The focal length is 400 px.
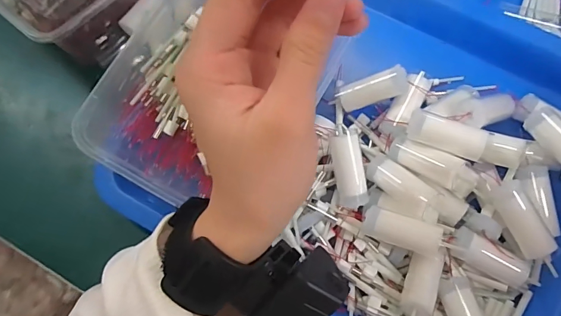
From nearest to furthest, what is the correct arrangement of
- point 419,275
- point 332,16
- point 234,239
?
point 332,16 < point 234,239 < point 419,275

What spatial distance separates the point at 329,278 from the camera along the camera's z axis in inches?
8.26

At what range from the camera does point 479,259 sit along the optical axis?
256 mm

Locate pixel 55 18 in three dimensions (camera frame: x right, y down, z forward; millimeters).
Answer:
(-172, -107, 320)

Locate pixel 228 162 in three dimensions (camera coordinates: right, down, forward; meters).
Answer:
(-0.021, 0.002, 0.170)

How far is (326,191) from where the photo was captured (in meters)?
0.29

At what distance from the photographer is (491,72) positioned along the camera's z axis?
339 mm

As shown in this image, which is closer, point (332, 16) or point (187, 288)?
point (332, 16)

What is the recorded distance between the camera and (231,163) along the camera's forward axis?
0.556ft

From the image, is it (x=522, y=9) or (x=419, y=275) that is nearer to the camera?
(x=419, y=275)

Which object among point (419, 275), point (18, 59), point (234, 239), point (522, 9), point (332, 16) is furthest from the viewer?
point (18, 59)

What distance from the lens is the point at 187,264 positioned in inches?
7.58

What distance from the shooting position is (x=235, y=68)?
16.6 centimetres

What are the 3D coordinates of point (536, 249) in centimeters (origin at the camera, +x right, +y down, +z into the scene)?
(15.9, 5.7, 24.1)

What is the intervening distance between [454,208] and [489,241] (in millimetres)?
30

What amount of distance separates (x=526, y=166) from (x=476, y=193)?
39 mm

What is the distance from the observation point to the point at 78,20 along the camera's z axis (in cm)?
31.9

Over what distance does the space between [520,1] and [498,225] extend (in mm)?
202

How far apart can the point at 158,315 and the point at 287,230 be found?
99 millimetres

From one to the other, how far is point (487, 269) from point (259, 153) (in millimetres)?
187

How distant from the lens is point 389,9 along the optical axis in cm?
32.7

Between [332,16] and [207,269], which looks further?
[207,269]

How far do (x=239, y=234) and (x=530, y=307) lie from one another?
0.20 meters
